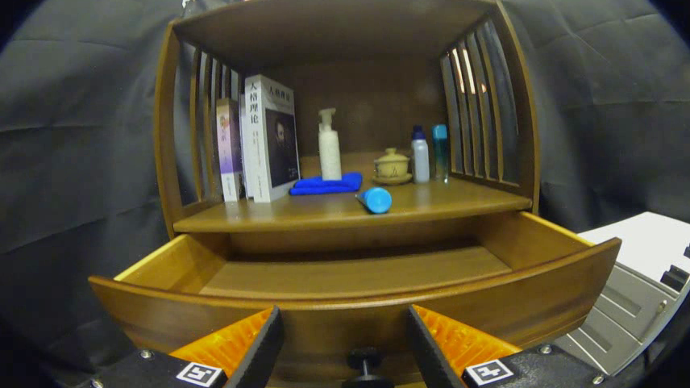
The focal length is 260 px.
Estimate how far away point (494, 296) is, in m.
0.15
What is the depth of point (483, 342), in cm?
9.0
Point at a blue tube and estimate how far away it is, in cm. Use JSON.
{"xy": [376, 198], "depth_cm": 32.6}
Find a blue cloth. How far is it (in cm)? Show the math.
Location: (312, 185)
Edge pixels: (295, 185), (362, 181)
Size in the image = sqrt((362 - 295)^2 + (185 - 181)^2) = 67 px
Physical size: about 13.6 cm
Distance from the camera = focal length * physical size / size in the image = 260 * 13.6 / 67 = 52.8 cm
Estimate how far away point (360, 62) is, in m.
0.60
